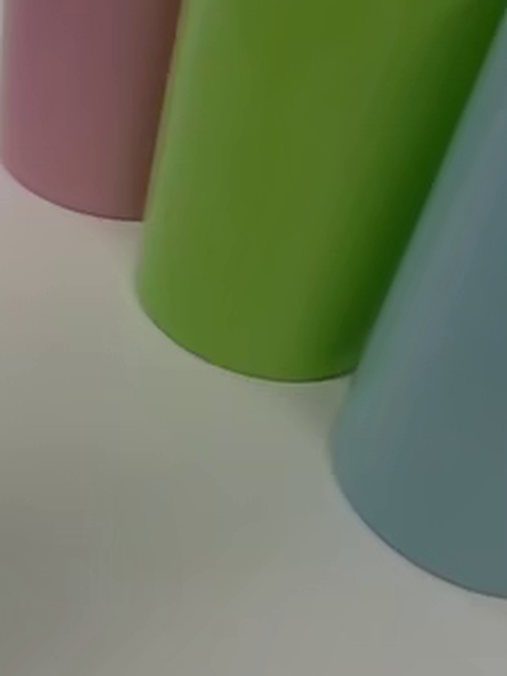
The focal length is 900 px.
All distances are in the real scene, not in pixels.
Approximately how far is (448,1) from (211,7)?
101 millimetres

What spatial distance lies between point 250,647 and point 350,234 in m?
0.20

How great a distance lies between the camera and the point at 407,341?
1.287 ft

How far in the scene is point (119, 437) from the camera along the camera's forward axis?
42.5 centimetres

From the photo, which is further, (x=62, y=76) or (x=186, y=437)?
(x=62, y=76)

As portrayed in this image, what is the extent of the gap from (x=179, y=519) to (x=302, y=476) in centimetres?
7.3

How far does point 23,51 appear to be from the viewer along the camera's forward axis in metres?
0.54

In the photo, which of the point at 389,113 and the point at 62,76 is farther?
the point at 62,76

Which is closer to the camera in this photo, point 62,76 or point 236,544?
point 236,544

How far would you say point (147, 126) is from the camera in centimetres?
54.3

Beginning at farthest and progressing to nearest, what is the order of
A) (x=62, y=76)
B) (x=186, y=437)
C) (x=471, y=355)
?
(x=62, y=76) > (x=186, y=437) > (x=471, y=355)

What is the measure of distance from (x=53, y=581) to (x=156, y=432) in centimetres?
10.5

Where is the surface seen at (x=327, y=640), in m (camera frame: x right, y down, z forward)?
(0.031, 0.125, 0.363)

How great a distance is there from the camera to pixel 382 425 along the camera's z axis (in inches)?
16.14

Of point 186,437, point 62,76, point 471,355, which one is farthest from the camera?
point 62,76

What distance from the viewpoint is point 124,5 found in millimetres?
500

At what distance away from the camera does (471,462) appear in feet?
1.23

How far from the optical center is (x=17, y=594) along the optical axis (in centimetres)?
34.0

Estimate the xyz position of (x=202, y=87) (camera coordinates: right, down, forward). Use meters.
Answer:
(-0.024, -0.112, 0.430)

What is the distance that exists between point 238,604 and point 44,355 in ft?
0.56

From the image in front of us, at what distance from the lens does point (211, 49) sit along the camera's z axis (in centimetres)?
41.9

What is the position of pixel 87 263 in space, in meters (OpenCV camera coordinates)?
(-0.097, -0.042, 0.531)

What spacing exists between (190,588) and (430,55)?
0.24 meters
